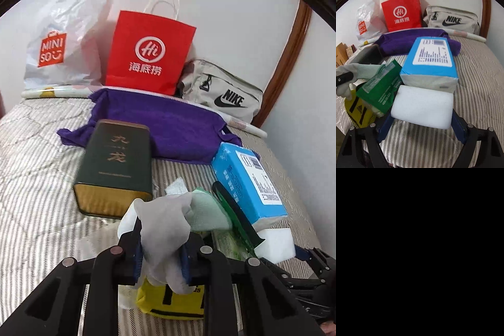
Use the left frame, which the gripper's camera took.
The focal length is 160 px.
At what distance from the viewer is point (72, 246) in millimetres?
136

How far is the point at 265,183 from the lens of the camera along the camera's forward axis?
0.764ft

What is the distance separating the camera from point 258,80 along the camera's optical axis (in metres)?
0.598

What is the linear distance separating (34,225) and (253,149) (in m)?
0.565

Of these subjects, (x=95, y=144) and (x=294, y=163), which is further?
(x=294, y=163)

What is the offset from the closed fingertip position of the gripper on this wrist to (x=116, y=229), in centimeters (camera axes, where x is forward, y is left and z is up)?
(4.1, 5.3, -2.7)

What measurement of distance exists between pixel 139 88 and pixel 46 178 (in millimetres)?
387

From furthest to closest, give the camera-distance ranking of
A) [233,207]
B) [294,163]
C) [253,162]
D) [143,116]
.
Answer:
1. [294,163]
2. [143,116]
3. [253,162]
4. [233,207]

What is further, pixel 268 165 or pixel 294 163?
pixel 294 163

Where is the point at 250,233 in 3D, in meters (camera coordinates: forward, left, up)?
(0.175, -0.108, -0.082)

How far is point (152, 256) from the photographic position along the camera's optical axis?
0.078m

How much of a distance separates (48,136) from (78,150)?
83 millimetres

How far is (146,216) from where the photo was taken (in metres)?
0.092

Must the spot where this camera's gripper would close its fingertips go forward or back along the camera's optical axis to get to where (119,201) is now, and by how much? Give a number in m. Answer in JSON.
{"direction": "forward", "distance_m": 0.025}

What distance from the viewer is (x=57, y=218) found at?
0.149 metres

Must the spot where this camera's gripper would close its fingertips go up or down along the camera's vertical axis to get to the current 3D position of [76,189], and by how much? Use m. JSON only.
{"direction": "up", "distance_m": 0.025}

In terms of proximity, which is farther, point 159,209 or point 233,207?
point 233,207

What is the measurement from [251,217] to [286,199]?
0.260 m

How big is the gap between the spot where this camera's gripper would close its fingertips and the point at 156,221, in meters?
0.042

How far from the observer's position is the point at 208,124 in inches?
17.21

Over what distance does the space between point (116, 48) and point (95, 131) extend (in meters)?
0.339

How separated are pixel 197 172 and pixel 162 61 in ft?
1.155

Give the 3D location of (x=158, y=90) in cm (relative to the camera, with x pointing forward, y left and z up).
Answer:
(46.9, 2.9, 24.8)

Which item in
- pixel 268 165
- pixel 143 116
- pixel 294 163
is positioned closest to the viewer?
pixel 143 116

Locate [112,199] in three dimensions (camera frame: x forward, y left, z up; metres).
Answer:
(0.150, 0.056, -0.032)

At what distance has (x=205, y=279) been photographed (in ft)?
0.194

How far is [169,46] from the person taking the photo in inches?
14.42
